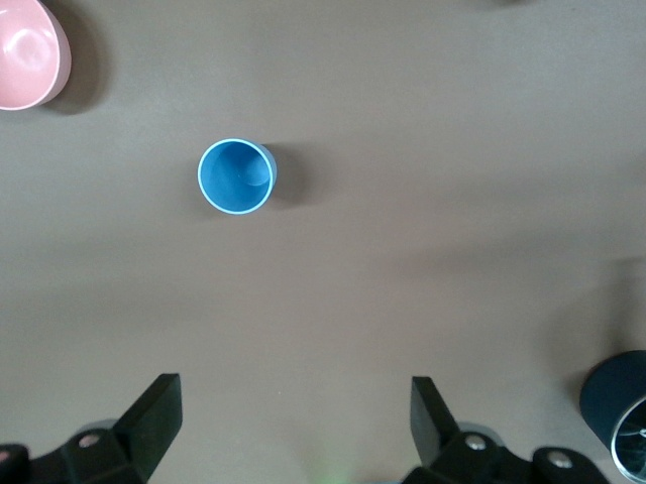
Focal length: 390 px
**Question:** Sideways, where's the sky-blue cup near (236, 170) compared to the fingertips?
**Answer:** For the sky-blue cup near (236, 170): 10.0 centimetres to the left.

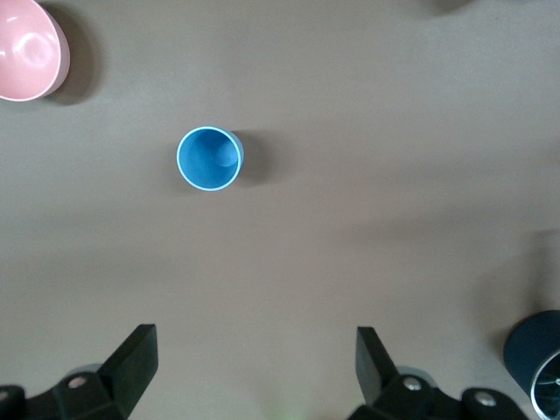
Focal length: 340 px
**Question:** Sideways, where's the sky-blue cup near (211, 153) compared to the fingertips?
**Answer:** For the sky-blue cup near (211, 153): 9.3 centimetres to the left.

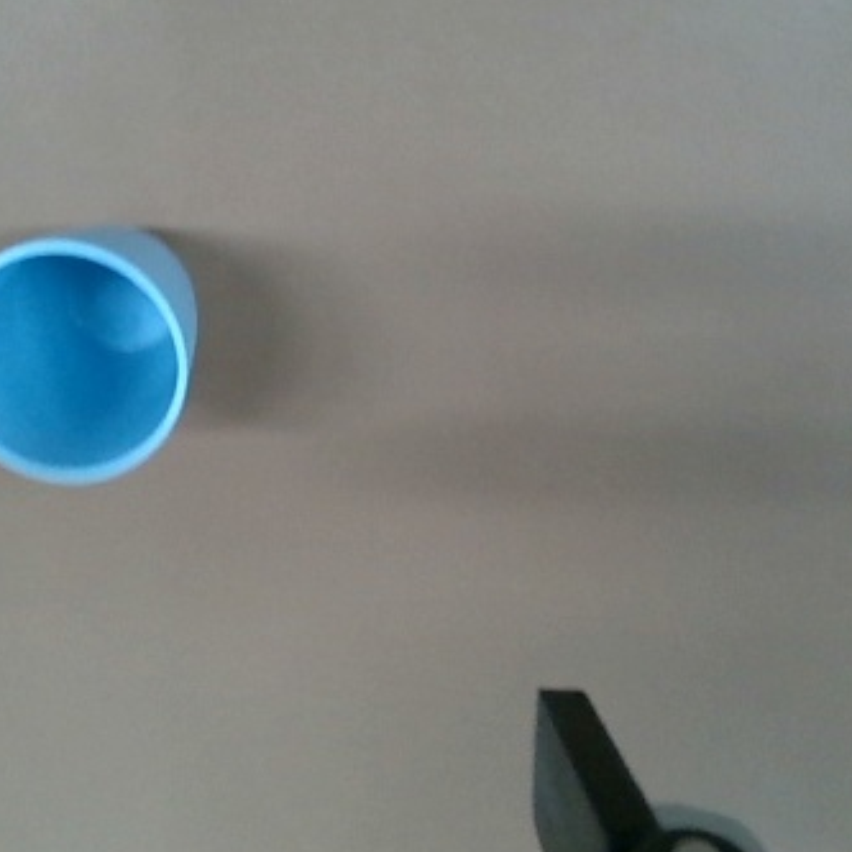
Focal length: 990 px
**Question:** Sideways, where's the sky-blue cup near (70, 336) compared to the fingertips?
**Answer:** For the sky-blue cup near (70, 336): 8.8 centimetres to the left.

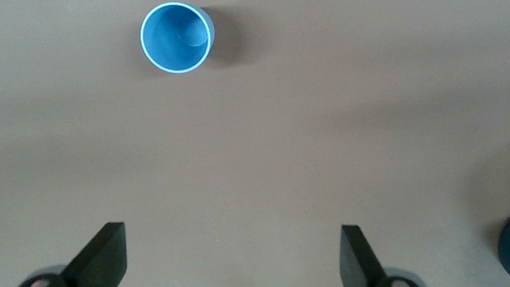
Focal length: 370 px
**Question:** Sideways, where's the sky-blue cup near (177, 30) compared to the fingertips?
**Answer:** For the sky-blue cup near (177, 30): 10.0 centimetres to the left.

